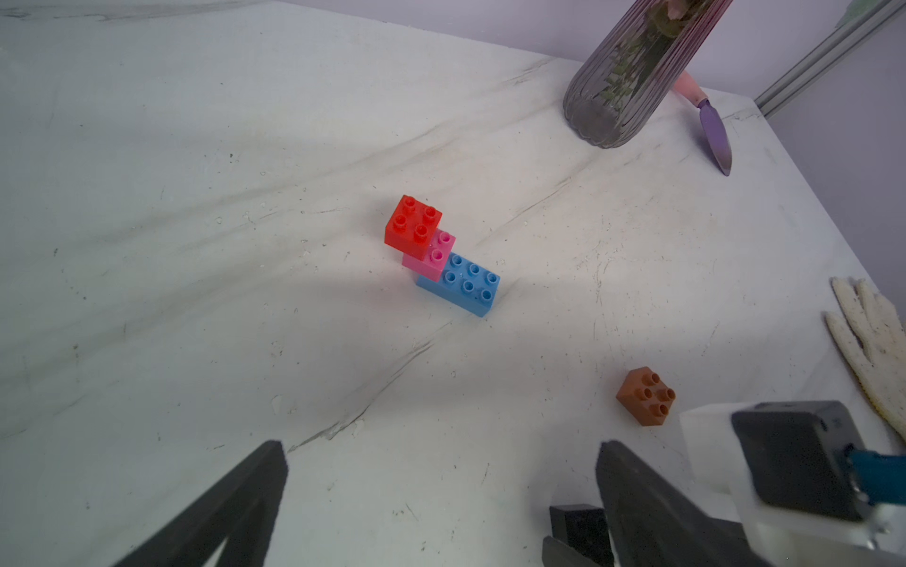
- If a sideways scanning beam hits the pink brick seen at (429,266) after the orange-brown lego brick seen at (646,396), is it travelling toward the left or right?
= left
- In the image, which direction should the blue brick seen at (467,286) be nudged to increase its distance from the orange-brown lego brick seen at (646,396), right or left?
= left
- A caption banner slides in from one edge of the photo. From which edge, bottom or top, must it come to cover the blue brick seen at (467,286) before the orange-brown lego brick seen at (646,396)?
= top
